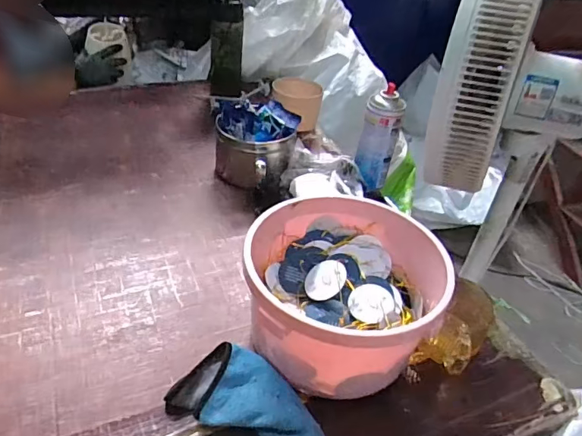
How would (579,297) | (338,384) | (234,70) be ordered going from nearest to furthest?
(338,384) < (234,70) < (579,297)

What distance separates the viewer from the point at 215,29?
1013mm

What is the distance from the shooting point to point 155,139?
3.156ft

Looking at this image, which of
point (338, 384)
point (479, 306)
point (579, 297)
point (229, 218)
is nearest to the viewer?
point (338, 384)

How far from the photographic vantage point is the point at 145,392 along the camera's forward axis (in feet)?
1.72

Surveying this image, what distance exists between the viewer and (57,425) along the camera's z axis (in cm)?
48.5

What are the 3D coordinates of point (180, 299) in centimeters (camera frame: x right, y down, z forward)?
(-14.2, 10.5, 63.1)

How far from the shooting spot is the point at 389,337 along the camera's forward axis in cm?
45.9

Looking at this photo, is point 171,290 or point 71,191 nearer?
point 171,290

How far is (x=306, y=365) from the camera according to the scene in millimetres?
495

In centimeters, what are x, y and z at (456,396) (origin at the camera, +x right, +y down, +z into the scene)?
(19.1, 20.6, 55.4)

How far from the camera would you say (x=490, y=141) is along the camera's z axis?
66.1cm

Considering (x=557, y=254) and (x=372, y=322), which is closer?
(x=372, y=322)

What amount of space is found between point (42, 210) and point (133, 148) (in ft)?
0.76

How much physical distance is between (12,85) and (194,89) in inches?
19.58

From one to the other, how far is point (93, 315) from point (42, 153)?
41.3cm

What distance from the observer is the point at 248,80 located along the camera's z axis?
3.943 ft

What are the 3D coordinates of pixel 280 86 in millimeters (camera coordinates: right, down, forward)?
(-22, -278, 1035)

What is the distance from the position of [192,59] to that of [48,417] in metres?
1.67

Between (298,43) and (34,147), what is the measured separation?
2.130 feet

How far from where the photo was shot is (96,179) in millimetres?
831

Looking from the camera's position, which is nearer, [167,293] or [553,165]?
[167,293]

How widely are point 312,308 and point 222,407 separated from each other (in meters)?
0.15
